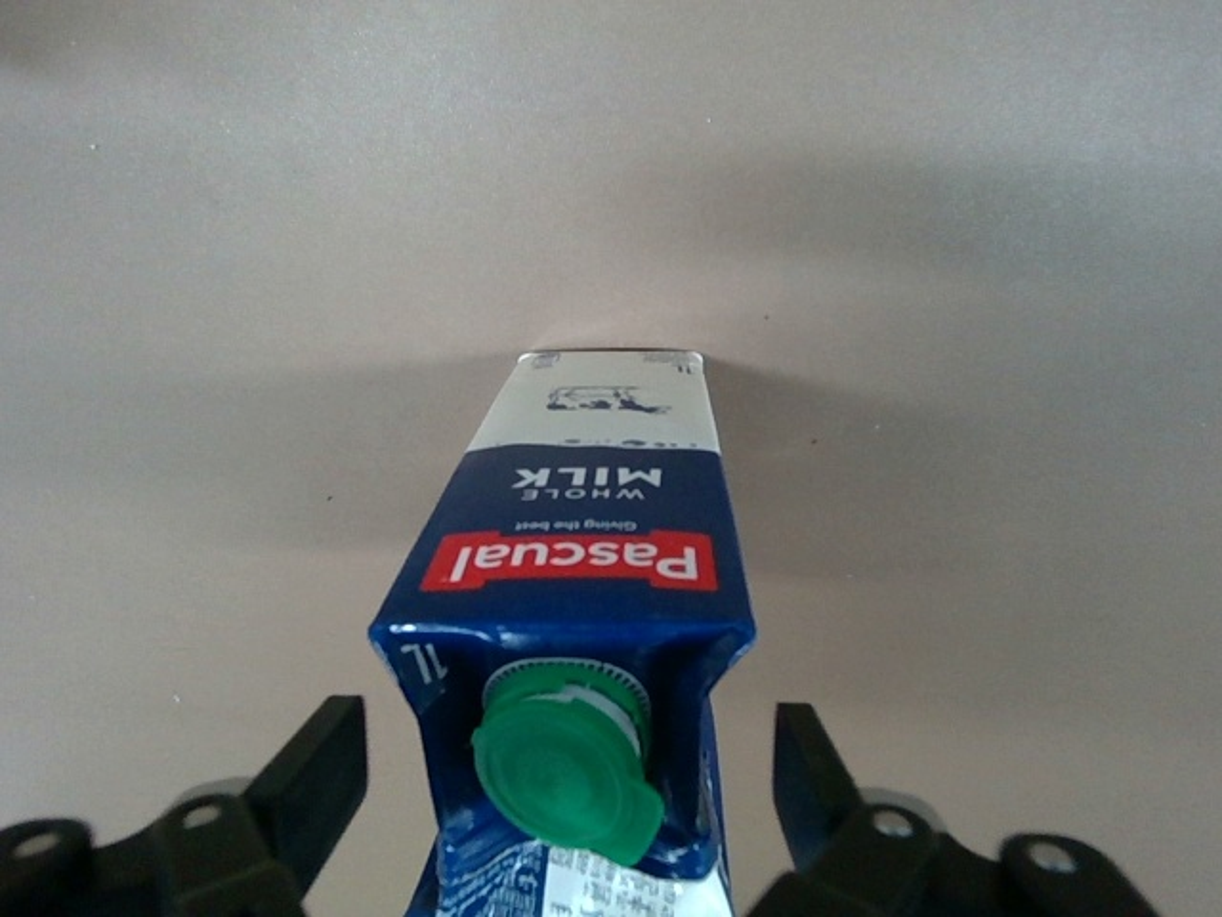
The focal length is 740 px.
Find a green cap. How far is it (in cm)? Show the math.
Pixel: (568, 767)
Opposite edges: (547, 844), (601, 663)
Span in pixels = sqrt((601 - 547)^2 + (844 - 663)^2) = 189 px
True span ≈ 3.4 cm
Distance from the camera = focal length * true span / span in pixels = 740 * 3.4 / 189 = 13.3 cm
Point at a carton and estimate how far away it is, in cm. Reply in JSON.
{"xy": [571, 553], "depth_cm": 14.7}
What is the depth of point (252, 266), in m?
0.292
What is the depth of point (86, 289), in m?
0.298
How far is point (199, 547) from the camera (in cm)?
34.5
